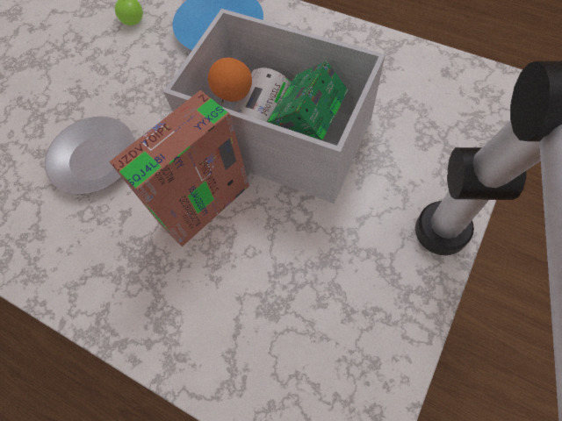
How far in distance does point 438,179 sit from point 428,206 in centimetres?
8.6

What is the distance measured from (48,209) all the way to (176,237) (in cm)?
27.8

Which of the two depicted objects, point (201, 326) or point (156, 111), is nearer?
point (201, 326)

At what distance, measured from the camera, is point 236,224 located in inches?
29.79

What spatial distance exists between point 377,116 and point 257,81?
0.250 meters

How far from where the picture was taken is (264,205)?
76.9cm

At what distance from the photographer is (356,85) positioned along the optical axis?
759 millimetres

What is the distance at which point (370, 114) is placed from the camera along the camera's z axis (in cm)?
78.4

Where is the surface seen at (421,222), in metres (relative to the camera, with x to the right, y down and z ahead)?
(0.232, 0.020, 0.699)

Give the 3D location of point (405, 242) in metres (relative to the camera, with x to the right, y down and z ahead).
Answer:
(0.212, 0.055, 0.723)

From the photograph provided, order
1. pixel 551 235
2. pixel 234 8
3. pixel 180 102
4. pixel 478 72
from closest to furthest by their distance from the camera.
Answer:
pixel 551 235 → pixel 180 102 → pixel 478 72 → pixel 234 8

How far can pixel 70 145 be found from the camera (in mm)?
842

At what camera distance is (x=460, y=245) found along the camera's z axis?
2.229 ft

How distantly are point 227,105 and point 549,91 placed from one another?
634 millimetres

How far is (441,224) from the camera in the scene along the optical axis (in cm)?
66.0

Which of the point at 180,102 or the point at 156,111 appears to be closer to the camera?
the point at 180,102

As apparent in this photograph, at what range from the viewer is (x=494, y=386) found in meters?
1.408

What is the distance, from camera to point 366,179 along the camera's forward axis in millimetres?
779

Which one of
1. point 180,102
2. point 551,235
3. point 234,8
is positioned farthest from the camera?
point 234,8

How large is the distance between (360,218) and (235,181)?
0.228m

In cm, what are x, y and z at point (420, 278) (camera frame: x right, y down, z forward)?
(22.8, 11.2, 69.5)

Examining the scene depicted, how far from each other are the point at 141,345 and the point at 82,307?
0.411 feet

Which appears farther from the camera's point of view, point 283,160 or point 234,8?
point 234,8
